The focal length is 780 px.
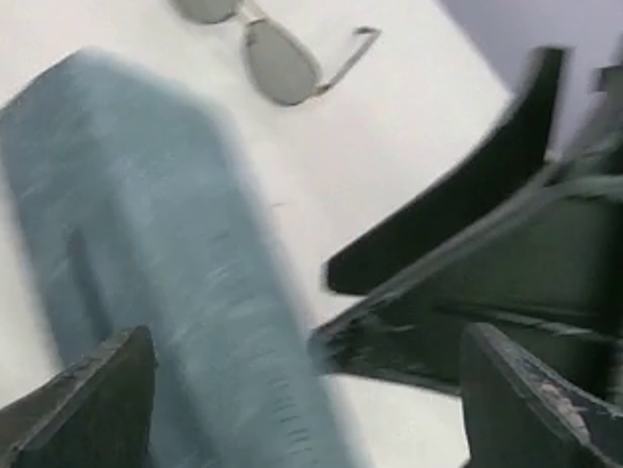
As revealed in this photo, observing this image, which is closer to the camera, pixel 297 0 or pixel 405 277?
pixel 405 277

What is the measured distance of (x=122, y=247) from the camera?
166 mm

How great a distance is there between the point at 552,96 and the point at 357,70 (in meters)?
0.360

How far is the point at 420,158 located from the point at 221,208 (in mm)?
438

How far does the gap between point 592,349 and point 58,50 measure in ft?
1.289

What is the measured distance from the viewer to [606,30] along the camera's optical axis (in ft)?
2.323

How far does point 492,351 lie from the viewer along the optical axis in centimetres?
12.4

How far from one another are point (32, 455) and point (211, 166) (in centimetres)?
12.0

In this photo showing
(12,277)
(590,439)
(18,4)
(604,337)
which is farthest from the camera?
(18,4)

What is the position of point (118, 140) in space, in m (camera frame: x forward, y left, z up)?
(0.174, 0.043, 0.021)

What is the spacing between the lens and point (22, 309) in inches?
15.54

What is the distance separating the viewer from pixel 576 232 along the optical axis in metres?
0.197

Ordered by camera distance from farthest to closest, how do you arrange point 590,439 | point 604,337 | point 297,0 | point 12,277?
1. point 297,0
2. point 12,277
3. point 604,337
4. point 590,439

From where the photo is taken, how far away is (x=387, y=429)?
475mm

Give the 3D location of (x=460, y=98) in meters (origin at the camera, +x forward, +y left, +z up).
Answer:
(0.682, -0.131, 0.119)

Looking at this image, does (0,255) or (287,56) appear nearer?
(0,255)

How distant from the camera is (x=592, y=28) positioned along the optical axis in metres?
0.717

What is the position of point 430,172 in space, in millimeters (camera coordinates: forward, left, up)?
(614, -94, 49)

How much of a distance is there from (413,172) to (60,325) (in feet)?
1.496

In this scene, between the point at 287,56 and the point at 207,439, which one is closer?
the point at 207,439

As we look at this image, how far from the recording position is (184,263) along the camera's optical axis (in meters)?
0.174

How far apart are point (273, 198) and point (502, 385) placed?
1.337 ft

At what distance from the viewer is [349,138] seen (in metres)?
0.583
